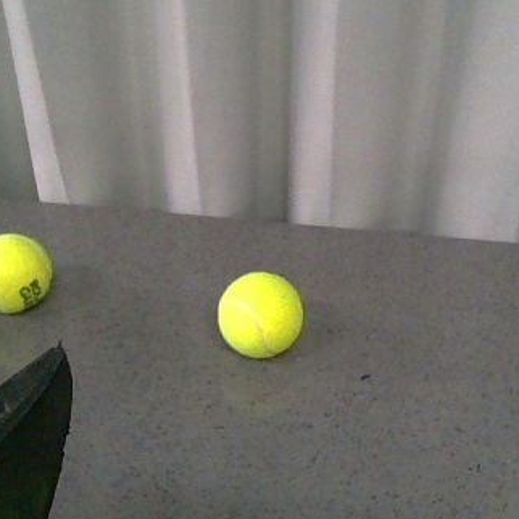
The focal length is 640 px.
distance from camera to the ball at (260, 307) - 50.0 cm
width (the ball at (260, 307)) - 6.7 cm
